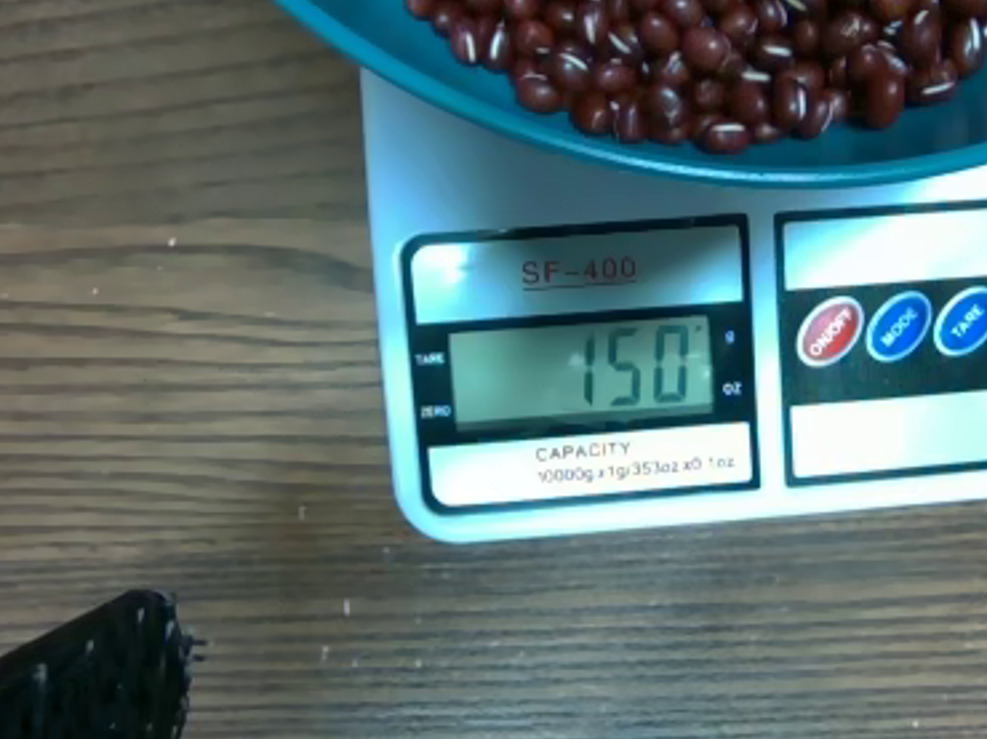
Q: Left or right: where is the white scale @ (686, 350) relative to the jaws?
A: right
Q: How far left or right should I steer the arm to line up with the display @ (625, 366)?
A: 4 millimetres to the right
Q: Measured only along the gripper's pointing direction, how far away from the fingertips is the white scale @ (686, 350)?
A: 85 millimetres
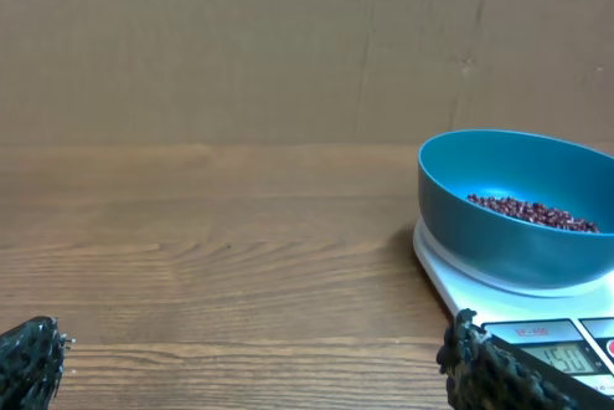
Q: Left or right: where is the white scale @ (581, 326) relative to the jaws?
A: right
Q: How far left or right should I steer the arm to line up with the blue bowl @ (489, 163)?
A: 223 millimetres to the right
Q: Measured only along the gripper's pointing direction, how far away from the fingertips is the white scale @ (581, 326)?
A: 144 millimetres
